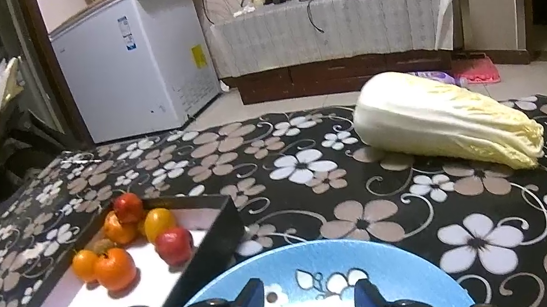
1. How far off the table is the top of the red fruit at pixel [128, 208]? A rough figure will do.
6 cm
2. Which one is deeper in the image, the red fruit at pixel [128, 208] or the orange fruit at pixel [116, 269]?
The red fruit
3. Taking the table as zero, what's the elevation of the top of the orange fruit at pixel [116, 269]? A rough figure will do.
4 cm
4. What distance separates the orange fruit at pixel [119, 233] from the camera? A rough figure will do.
35 cm
